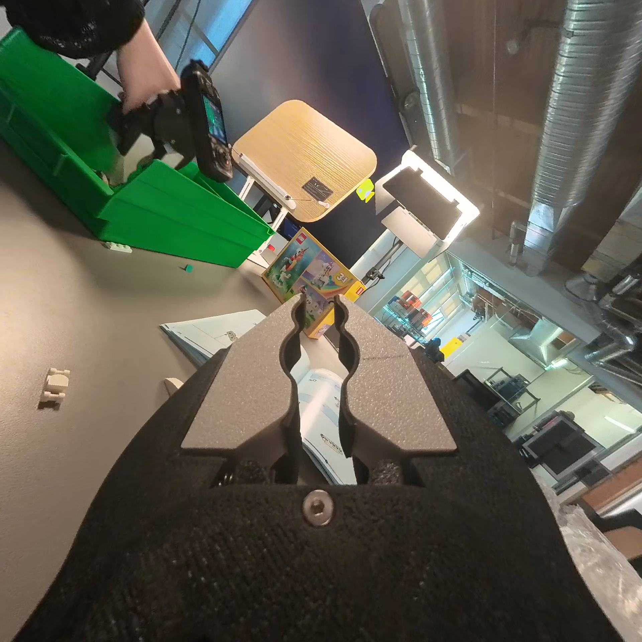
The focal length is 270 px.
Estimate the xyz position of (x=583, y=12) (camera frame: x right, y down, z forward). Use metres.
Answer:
(1.397, -1.639, 1.433)

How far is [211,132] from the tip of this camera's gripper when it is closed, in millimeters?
295

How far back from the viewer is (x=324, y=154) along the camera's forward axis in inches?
25.26

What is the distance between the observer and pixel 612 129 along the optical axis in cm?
192.8

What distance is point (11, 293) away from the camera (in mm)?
164

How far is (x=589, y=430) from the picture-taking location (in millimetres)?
4716

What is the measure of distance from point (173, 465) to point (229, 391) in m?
0.023

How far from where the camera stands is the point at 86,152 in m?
0.367

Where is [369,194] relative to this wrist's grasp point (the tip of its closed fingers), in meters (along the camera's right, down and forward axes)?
(0.376, -0.969, 1.943)

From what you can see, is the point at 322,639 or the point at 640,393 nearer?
the point at 322,639

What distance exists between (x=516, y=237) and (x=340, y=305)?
16.530ft

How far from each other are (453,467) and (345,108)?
6.435 feet

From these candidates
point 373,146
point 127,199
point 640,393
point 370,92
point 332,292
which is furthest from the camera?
point 640,393

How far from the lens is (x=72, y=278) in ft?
0.683

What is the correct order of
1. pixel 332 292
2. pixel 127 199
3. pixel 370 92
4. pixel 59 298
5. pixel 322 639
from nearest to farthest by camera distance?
pixel 322 639, pixel 59 298, pixel 127 199, pixel 332 292, pixel 370 92

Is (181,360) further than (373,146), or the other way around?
(373,146)

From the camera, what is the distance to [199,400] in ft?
0.251

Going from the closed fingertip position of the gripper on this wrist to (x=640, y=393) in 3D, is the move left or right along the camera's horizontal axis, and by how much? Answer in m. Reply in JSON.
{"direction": "right", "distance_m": 4.858}

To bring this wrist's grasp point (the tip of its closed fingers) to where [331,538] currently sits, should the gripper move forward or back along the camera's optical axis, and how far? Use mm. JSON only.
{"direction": "back", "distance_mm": 107}

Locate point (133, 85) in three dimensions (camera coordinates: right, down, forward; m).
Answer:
(-0.215, -0.271, 0.309)

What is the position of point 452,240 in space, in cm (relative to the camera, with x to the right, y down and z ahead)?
(28.6, -17.6, 58.7)

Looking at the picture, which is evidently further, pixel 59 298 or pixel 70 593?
pixel 59 298

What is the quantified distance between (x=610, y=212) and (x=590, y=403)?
3.650 metres

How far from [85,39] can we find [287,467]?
1.424ft

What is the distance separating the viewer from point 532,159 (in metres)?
3.049

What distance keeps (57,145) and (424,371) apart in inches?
14.50

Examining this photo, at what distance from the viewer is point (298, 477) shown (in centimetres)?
21.6
